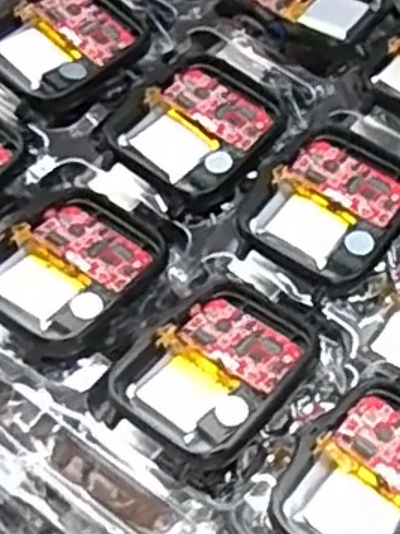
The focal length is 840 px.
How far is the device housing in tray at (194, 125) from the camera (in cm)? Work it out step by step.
Endpoints: (250, 78), (151, 186)
Physical size: about 4.0 cm
Size in the image = sqrt((250 - 151)^2 + (186 - 78)^2) = 147 px
Distance from the camera = focal length * physical size / size in the image = 840 * 4.0 / 147 = 22.9 cm
